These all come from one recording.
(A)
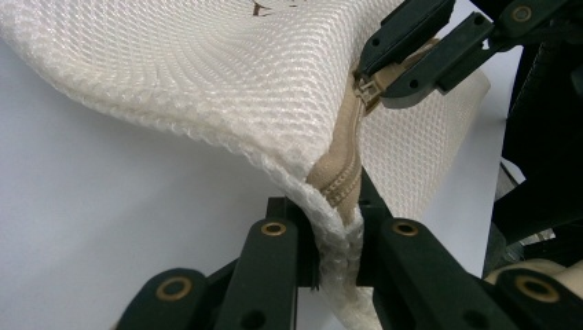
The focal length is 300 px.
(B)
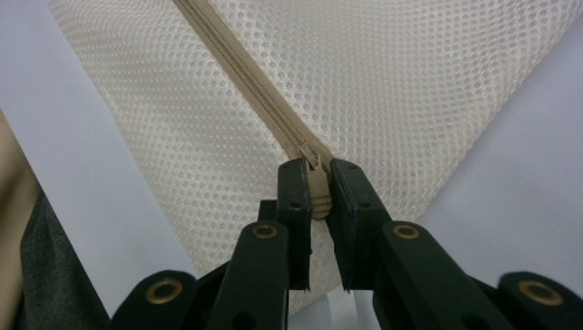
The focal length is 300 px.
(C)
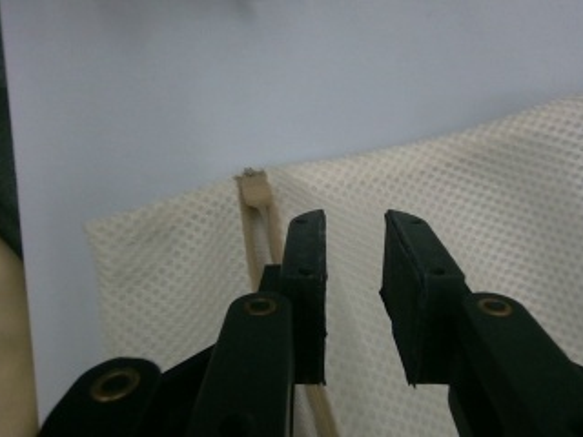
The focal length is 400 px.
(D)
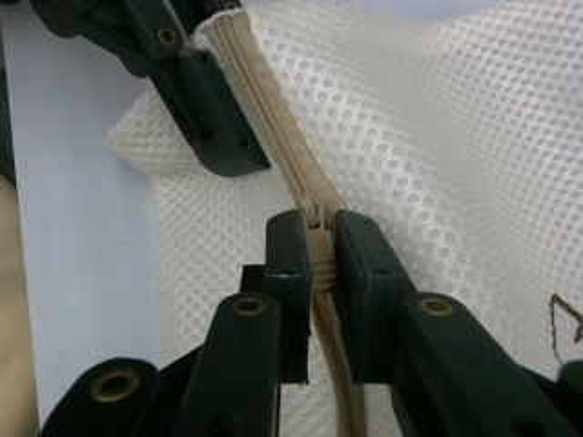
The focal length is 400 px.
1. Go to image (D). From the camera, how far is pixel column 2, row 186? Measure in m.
0.216
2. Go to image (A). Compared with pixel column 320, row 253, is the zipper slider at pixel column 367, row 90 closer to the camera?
No.
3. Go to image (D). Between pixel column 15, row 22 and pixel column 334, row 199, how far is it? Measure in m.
0.182
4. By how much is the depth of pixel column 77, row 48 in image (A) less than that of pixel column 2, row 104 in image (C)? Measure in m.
0.152
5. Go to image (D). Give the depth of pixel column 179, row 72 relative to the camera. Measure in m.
0.124
